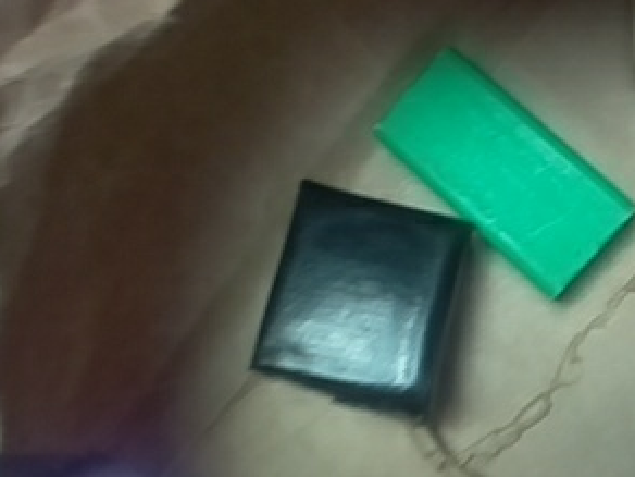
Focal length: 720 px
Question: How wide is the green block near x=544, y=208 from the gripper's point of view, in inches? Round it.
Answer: 1 in

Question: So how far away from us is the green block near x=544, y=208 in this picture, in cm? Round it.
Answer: 17 cm

